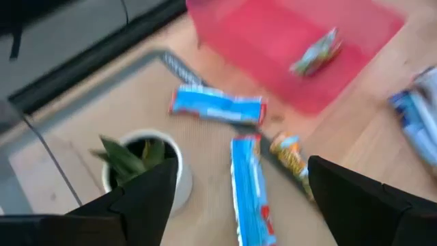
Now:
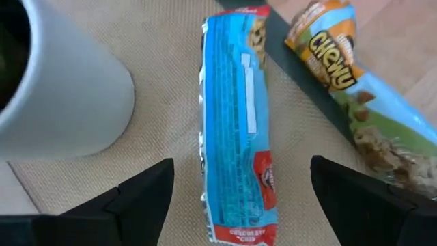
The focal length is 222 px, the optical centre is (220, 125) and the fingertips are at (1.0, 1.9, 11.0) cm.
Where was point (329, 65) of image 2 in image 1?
[290, 162]
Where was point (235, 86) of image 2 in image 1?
[249, 174]
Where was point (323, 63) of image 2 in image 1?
[287, 161]
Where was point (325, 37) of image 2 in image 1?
[287, 150]
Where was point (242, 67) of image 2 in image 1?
[251, 164]
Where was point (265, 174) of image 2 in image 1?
[267, 217]
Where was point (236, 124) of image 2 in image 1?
[251, 193]
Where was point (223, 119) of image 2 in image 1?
[245, 191]
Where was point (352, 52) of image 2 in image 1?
[299, 157]
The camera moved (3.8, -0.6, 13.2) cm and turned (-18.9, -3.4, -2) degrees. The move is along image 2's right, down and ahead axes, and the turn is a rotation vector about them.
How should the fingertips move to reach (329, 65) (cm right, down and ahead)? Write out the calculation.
In image 1: (290, 162)
Lens distortion: small
With the camera's turn undone = (290, 162) rotated by (18.9, 3.4, 2) degrees = (305, 91)
Parallax in y = 91 - 65 = 26 px
Pixels from centre = 91 - 125 = -34 px
Depth = (focal length * move down - pixels from centre * move ahead) / parallax = (222 * (-0.6) - (-34) * 13.2) / 26 = (-133.2 - (-448.8)) / 26 = 315.6 / 26 = 12.1 cm
Right of the camera = (x - centre x) * depth / focal length = (329 - 220) * 12.1 / 222 = 5.9 cm
Down from the camera = (y - centre y) * depth / focal length = (65 - 125) * 12.1 / 222 = -3.3 cm
Offset = (right, down, depth) - fingertips = (5.9, -3.3, 12.1) - (1.0, 1.9, 11.0) = (4.9, -5.2, 1.1) cm
Between the fingers? no
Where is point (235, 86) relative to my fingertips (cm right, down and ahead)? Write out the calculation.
In image 1: (249, 174)
Lens distortion: small
With the camera's turn undone = (249, 174) rotated by (18.9, 3.4, 2) degrees = (262, 101)
Parallax in x = 262 - 235 = 27 px
Pixels from centre = 262 - 220 = 42 px
Depth = (focal length * move right - pixels from centre * move ahead) / parallax = (222 * 3.8 - 42 * 13.2) / 27 = (843.6 - 554.4) / 27 = 289.2 / 27 = 10.7 cm
Right of the camera = (x - centre x) * depth / focal length = (235 - 220) * 10.7 / 222 = 0.7 cm
Down from the camera = (y - centre y) * depth / focal length = (86 - 125) * 10.7 / 222 = -1.9 cm
Offset = (right, down, depth) - fingertips = (0.7, -1.9, 10.7) - (1.0, 1.9, 11.0) = (-0.3, -3.8, -0.3) cm
Between the fingers? no
